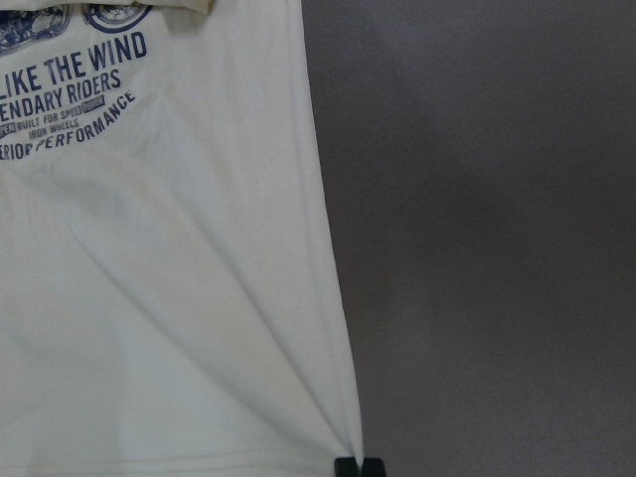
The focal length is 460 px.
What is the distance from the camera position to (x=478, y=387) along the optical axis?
290 mm

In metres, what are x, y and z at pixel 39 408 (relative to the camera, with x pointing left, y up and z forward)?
(0.192, -0.118, 0.313)

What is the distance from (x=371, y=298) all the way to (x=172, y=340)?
5.18 inches

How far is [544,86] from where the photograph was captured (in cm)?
28.3

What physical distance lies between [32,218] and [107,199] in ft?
0.19

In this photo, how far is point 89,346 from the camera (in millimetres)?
309

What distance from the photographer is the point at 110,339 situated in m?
0.31

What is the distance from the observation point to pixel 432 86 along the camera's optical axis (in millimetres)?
291

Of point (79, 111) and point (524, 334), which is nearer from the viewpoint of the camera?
point (524, 334)

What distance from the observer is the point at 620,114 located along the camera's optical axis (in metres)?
0.28

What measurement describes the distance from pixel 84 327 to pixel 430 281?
232mm

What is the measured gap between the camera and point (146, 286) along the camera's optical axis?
302mm

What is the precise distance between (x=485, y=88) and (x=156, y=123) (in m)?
0.21

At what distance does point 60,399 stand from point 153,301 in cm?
9.7

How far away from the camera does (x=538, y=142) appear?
28.4 cm

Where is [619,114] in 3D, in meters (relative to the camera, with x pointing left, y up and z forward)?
(-0.183, 0.074, 0.279)

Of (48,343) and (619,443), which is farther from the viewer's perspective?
(48,343)

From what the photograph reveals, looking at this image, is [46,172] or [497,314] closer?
[497,314]

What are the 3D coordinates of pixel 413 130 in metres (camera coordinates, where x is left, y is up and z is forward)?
(-0.060, 0.068, 0.293)

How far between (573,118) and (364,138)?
129 millimetres

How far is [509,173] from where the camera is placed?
287 mm
